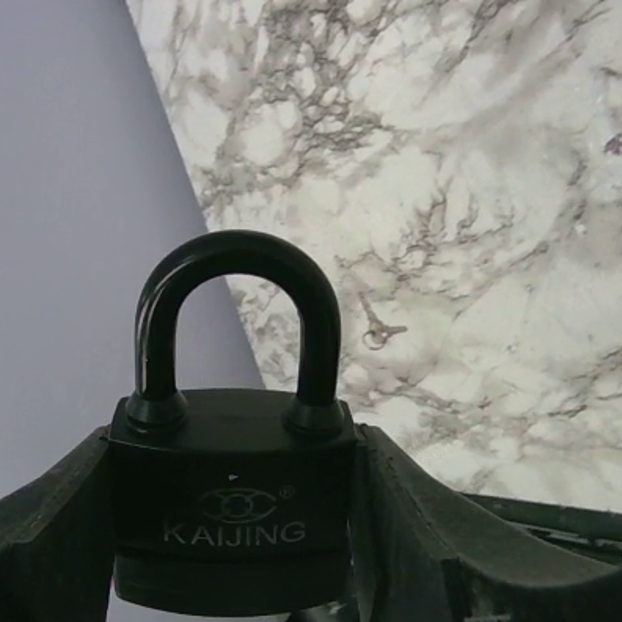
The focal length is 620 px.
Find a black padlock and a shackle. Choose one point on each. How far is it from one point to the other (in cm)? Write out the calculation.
Black padlock: at (230, 476), depth: about 12.4 cm
Shackle: at (230, 252), depth: about 11.4 cm
Difference across the image: about 4.3 cm
Depth difference = 12.4 - 11.4 = 1.0 cm
Distance = sqrt(difference across the image^2 + depth difference^2) = sqrt(4.3^2 + 1.0^2) = 4.4 cm
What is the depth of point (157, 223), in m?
0.792
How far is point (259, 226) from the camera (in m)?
0.648
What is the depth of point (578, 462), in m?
0.392
